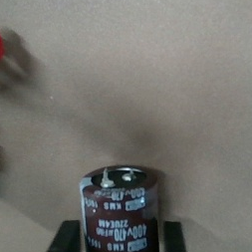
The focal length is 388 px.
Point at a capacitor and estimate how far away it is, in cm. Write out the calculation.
Location: (118, 207)
Opposite edges: (83, 237), (158, 234)
Apparent size = sqrt((158 - 83)**2 + (237 - 234)**2) = 75 px
True size ~ 2.9 cm
Depth = focal length * true size / apparent size = 388 * 2.9 / 75 = 15.0 cm
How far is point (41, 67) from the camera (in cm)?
15.9
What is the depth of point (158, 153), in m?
0.16
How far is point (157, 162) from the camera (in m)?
0.16
